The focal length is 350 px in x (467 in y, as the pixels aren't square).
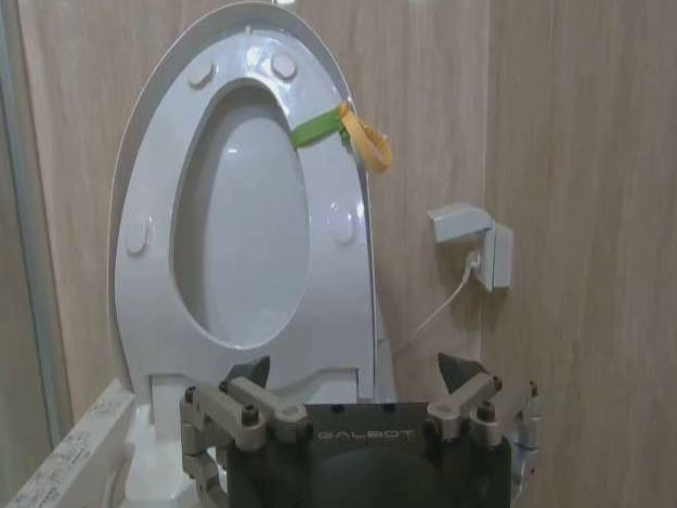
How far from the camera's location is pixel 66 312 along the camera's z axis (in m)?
0.83

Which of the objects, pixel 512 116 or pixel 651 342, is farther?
pixel 512 116

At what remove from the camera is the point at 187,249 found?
51.3 cm

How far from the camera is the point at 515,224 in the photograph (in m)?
0.73

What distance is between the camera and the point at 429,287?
802 millimetres

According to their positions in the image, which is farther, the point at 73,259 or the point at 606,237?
the point at 73,259

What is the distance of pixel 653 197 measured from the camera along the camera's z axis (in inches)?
15.90

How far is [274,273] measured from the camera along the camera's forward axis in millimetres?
534

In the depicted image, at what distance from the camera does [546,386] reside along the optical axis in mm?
635

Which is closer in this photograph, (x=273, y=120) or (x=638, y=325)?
(x=638, y=325)

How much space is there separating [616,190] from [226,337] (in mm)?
564

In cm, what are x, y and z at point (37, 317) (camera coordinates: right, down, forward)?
(-71.4, 11.4, 82.8)

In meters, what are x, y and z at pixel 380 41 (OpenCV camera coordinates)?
(0.094, -0.353, 0.778)

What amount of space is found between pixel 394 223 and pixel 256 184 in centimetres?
36.3

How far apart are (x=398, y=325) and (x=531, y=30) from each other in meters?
0.53

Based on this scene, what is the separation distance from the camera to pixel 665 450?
395 millimetres

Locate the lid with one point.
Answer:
[247,209]

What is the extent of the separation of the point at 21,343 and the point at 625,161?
3.867 feet
